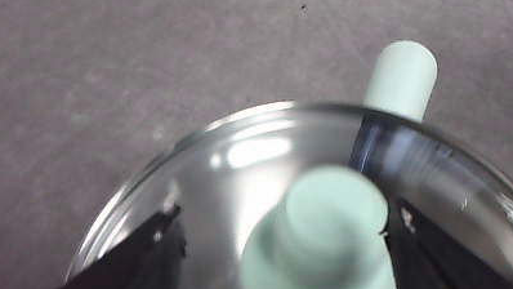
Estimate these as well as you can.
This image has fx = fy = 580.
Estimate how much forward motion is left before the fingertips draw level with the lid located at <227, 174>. 0.092 meters.
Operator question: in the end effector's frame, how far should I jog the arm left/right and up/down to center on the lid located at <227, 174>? 0.024 meters left; 0.042 meters down.
